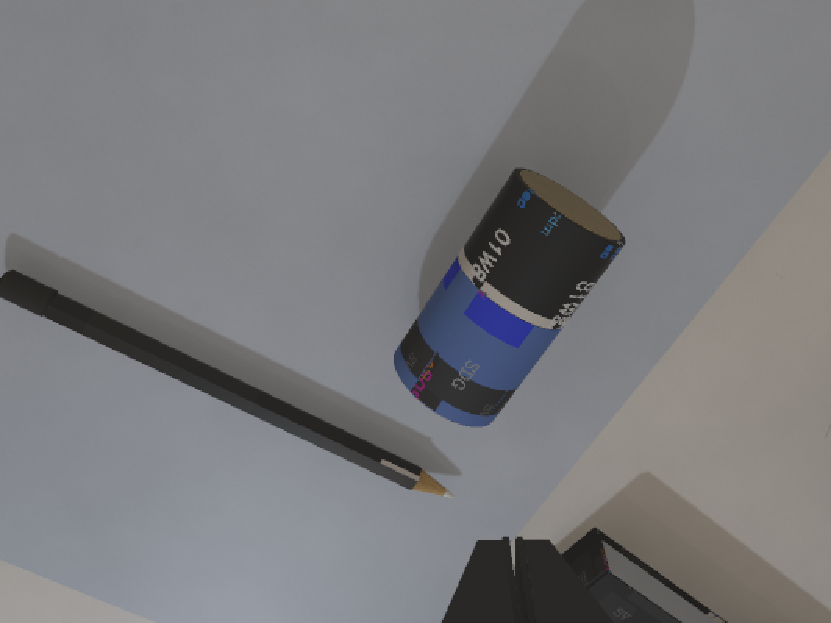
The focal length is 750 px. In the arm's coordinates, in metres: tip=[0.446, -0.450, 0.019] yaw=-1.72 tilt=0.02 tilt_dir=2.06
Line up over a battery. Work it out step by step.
Battery: at (505, 299)
Spot straight below the gripper: (484, 327)
Offset right in the image ≈ 0.004 m
Offset up in the image ≈ 0.007 m
Image right, in the arm's axes = (cos(yaw), sin(yaw)) = (cos(-1.72), sin(-1.72)) = (-0.149, -0.989)
Image up, in the arm's axes = (-sin(yaw), cos(yaw)) = (0.989, -0.149)
Move = offset right · image right + offset up · image up = 0.004 · (-0.149, -0.989) + 0.007 · (0.989, -0.149) = (0.006, -0.005) m
Target = tip + move = (0.446, -0.450) + (0.006, -0.005) = (0.452, -0.455) m
Length of the move = √(0.006² + (-0.005)²) = 0.008 m
Lined up before the move (within 0.02 m)? 0.008 < 0.02, so yes
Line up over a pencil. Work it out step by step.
Pencil: at (213, 381)
Spot straight below the gripper: (484, 327)
Offset right in the image ≈ -0.077 m
Offset up in the image ≈ -0.031 m
Image right, in the arm's axes = (cos(yaw), sin(yaw)) = (cos(-1.72), sin(-1.72)) = (-0.149, -0.989)
Image up, in the arm's axes = (-sin(yaw), cos(yaw)) = (0.989, -0.149)
Move = offset right · image right + offset up · image up = -0.077 · (-0.149, -0.989) + (-0.031) · (0.989, -0.149) = (-0.019, 0.081) m
Target = tip + move = (0.446, -0.450) + (-0.019, 0.081) = (0.427, -0.369) m
Length of the move = √((-0.019)² + 0.081²) = 0.083 m
Lined up before the move (within 0.02 m)? 0.083 ≥ 0.02, so no
